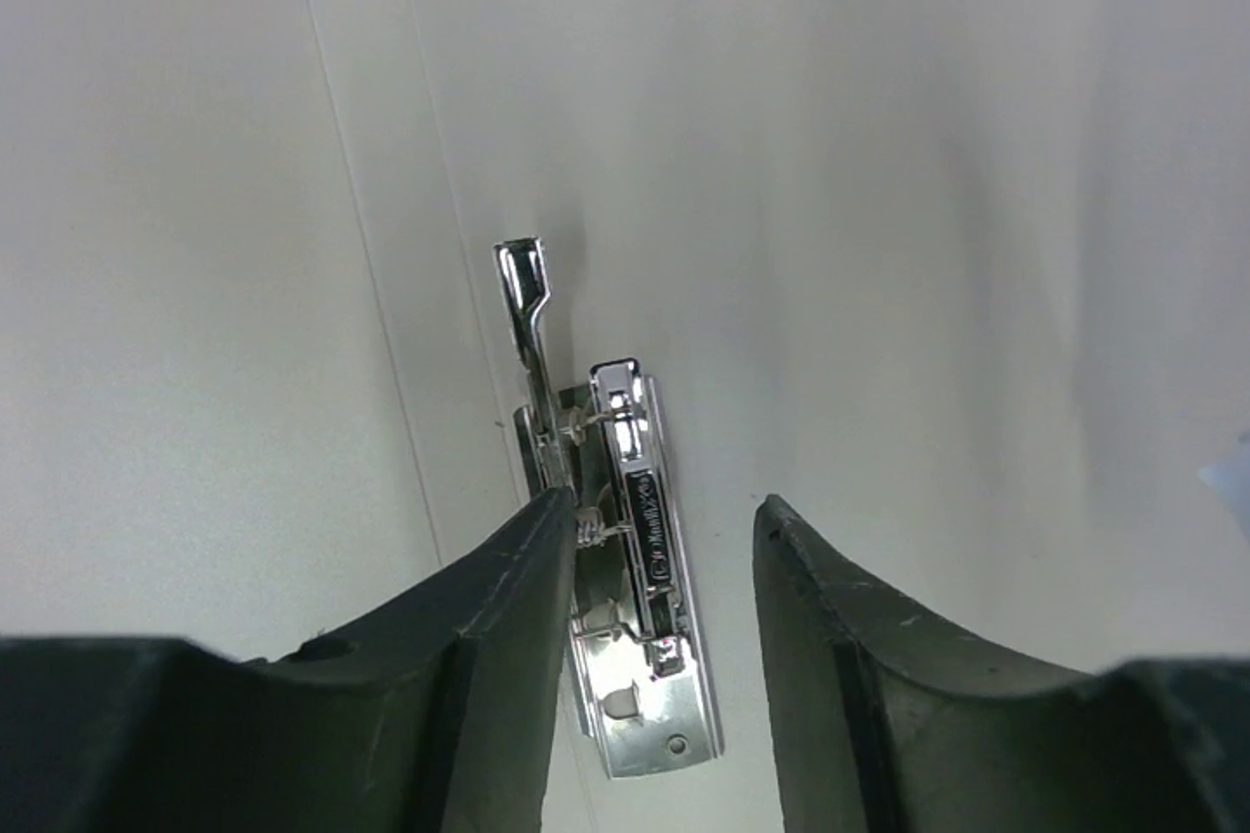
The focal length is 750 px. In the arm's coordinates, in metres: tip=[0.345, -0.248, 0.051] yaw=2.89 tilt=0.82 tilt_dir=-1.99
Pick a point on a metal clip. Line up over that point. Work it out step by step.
Metal clip: pixel (592, 443)
Going straight down, the gripper lands at: (646, 501)
Gap right in the picture ≈ -0.011 m
Gap up in the picture ≈ 0.013 m
Picture right, in the arm's axes = (cos(yaw), sin(yaw)) = (cos(2.89), sin(2.89)) = (-0.969, 0.249)
Picture up, in the arm's axes = (-sin(yaw), cos(yaw)) = (-0.249, -0.969)
Move = gap right × picture right + gap up × picture up = -0.011 × (-0.969, 0.249) + 0.013 × (-0.249, -0.969) = (0.007, -0.015) m
Target = tip + move = (0.345, -0.248) + (0.007, -0.015) = (0.352, -0.263) m
Length of the move = √(0.007² + (-0.015)²) = 0.017 m
Lined up before the move (within 0.02 m)? 0.017 < 0.02, so yes
